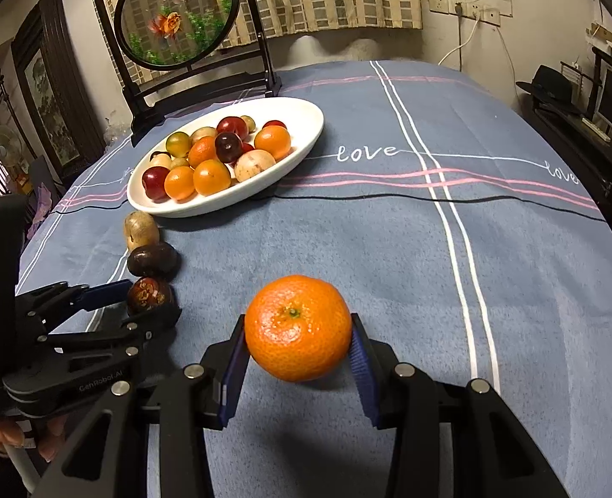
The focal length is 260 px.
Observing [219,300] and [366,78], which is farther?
[366,78]

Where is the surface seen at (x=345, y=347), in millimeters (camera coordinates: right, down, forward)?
(16, 39, 97)

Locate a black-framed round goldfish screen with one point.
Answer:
[177,19]

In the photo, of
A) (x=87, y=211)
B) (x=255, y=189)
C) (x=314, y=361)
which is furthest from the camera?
(x=87, y=211)

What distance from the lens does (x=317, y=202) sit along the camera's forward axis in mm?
222

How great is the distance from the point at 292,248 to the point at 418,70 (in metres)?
0.518

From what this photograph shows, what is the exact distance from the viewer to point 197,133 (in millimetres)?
307

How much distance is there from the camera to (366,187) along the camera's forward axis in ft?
0.724

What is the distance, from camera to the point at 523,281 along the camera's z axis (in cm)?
13.7

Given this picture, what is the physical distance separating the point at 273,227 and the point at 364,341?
0.138m

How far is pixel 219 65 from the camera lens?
43.1 centimetres

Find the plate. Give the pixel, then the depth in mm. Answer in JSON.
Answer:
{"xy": [304, 121], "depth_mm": 300}

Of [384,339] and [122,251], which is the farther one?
[122,251]

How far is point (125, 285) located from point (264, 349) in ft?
0.526

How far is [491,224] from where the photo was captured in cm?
16.9

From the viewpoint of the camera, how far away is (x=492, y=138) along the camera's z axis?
24.1cm

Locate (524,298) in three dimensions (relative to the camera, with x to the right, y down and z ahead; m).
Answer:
(0.148, 0.032, 0.129)

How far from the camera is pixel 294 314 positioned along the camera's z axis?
3.68 inches

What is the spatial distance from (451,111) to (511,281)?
27.5 centimetres
